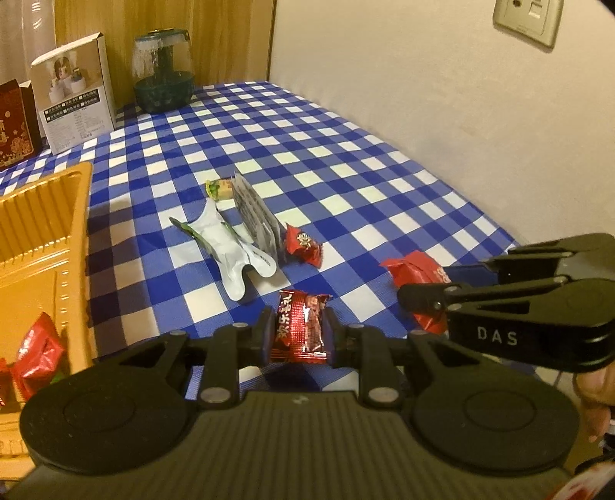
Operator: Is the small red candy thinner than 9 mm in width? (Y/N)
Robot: N
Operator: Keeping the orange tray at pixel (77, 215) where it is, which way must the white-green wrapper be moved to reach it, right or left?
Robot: Left
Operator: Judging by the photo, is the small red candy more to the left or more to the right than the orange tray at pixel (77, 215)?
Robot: Right
